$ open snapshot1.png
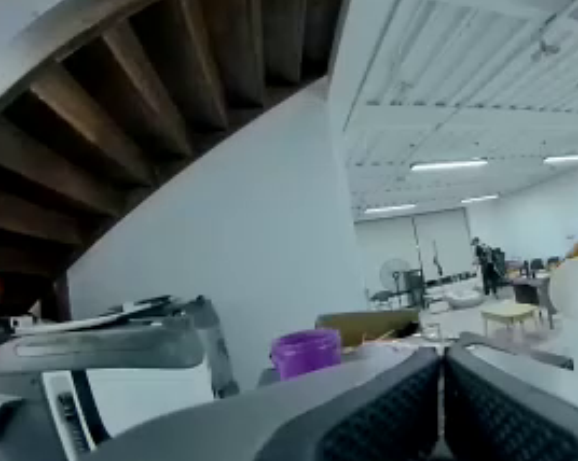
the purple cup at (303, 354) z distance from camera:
0.75 metres
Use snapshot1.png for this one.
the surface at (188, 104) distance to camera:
1.76 metres
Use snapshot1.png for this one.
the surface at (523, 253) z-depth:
3.95 metres
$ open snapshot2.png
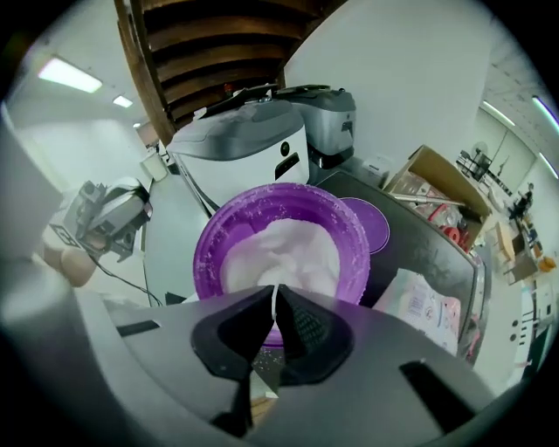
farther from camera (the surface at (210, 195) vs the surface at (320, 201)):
the surface at (210, 195)
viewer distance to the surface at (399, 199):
0.44 metres
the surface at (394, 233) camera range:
0.27 metres
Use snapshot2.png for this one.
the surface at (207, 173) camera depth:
0.39 metres
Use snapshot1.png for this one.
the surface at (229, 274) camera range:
2.16 metres
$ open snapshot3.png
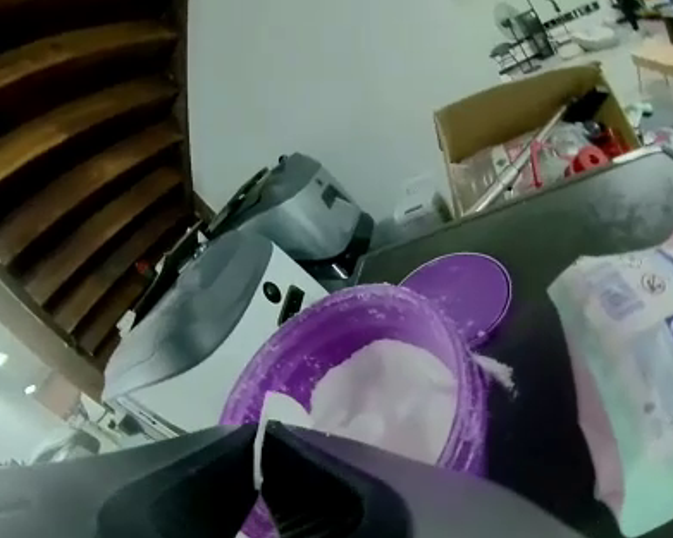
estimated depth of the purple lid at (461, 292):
0.34 metres
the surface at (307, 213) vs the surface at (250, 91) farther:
the surface at (250, 91)
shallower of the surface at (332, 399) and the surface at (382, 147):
the surface at (332, 399)
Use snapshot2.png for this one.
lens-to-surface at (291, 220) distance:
0.20 metres
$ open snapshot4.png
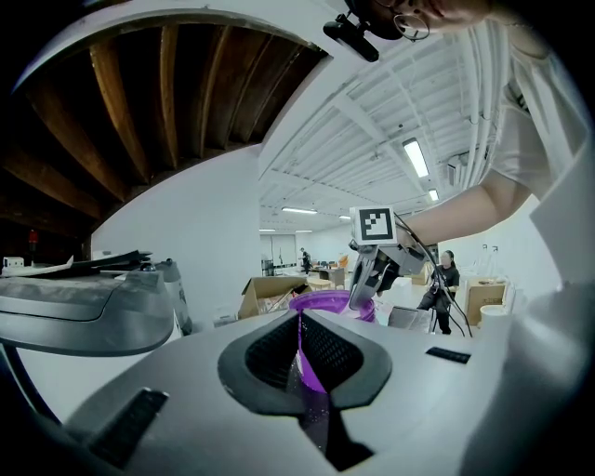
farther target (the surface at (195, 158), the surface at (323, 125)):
the surface at (323, 125)
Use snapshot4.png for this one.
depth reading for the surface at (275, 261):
4.63 metres
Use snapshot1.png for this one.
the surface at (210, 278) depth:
2.14 metres
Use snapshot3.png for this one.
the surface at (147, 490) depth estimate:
0.04 metres
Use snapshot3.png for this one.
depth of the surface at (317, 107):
1.20 metres
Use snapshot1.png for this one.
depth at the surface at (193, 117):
1.92 metres
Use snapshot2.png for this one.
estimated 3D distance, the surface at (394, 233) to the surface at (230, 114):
0.58 metres
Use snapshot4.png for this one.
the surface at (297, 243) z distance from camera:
5.01 metres
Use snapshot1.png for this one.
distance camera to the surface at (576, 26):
1.21 metres
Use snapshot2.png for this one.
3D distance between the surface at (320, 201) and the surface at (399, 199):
0.54 metres
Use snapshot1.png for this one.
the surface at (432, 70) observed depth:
2.25 metres
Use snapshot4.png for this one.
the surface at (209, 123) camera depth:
0.89 metres
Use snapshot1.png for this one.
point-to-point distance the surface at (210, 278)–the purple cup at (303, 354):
1.47 metres
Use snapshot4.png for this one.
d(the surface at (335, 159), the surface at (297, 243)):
3.28 metres
